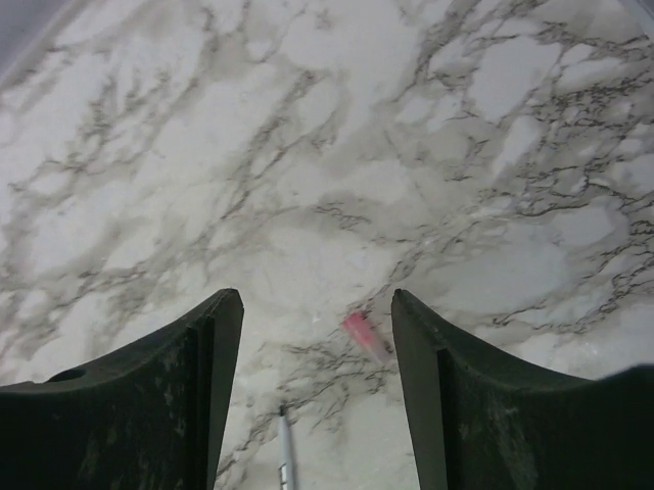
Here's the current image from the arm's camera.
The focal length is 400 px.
**Question:** How far from the camera would you say the spot at pixel (179,345) is, in cm?
**Answer:** From the viewpoint of this photo, the spot at pixel (179,345) is 9.2 cm away.

**Question:** Find the distance between the spot at pixel (589,226) and the camera. (in cm)
**Answer:** Looking through the camera, the spot at pixel (589,226) is about 23.6 cm away.

**Question:** Can you tell how far the spot at pixel (15,273) is from the camera, in cm?
**Answer:** In camera coordinates, the spot at pixel (15,273) has a depth of 37.1 cm.

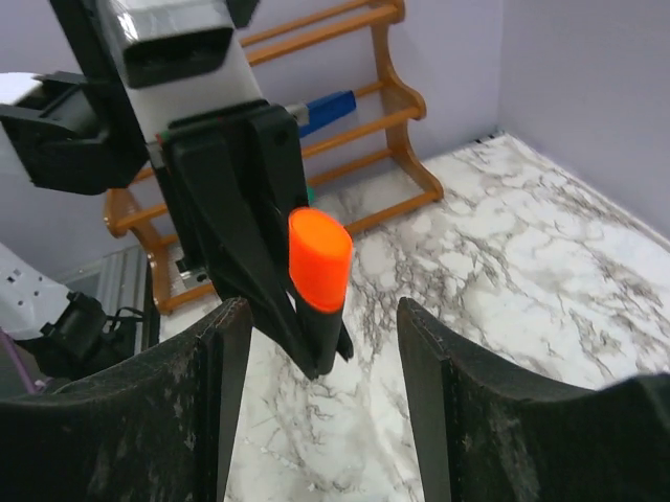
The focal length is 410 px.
**Question:** How far from the camera would you say the spot at pixel (416,43) is, in cm?
**Answer:** From the viewpoint of this photo, the spot at pixel (416,43) is 70.3 cm away.

**Question:** Find the distance between the spot at pixel (85,206) and the camera. (in cm)
**Answer:** Looking through the camera, the spot at pixel (85,206) is about 72.1 cm away.

**Question:** Can you tell how far the spot at pixel (157,334) is from the camera, in cm?
**Answer:** In camera coordinates, the spot at pixel (157,334) has a depth of 62.4 cm.

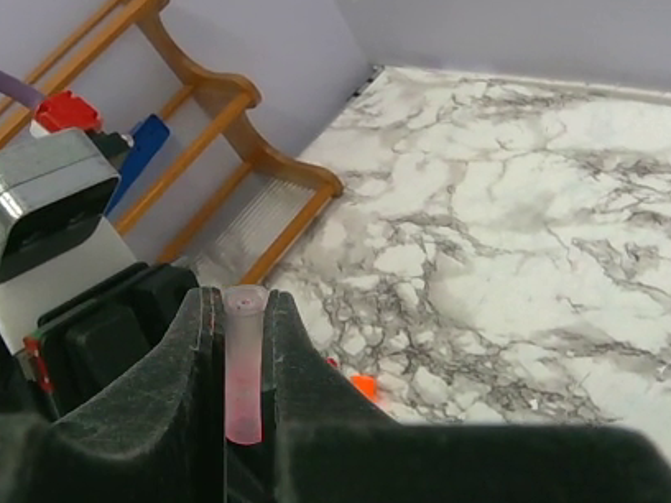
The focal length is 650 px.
**Question:** How far from the camera would you say the spot at pixel (351,61) is, in cm?
**Answer:** From the viewpoint of this photo, the spot at pixel (351,61) is 92.5 cm away.

**Question:** Find the distance between the spot at pixel (643,342) and the camera. (in cm)
**Answer:** Looking through the camera, the spot at pixel (643,342) is about 47.6 cm away.

**Question:** Can you tell how far the spot at pixel (114,477) is from the camera, in cm?
**Answer:** In camera coordinates, the spot at pixel (114,477) has a depth of 4.4 cm.

